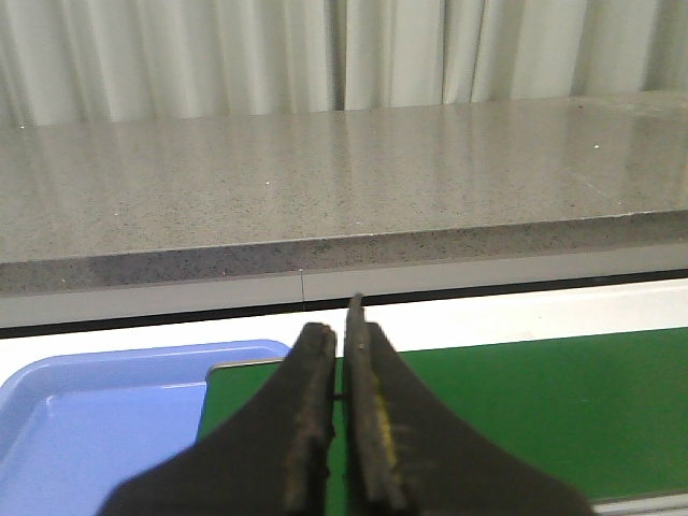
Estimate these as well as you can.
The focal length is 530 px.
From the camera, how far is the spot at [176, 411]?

In camera coordinates, the spot at [176, 411] has a depth of 19 inches.

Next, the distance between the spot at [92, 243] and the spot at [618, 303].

The direct distance between the spot at [92, 243] and the spot at [618, 303] works out to 24 inches.

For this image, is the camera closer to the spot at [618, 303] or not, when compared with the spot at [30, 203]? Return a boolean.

True

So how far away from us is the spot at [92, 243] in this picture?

From the viewpoint of this photo, the spot at [92, 243] is 23 inches away.

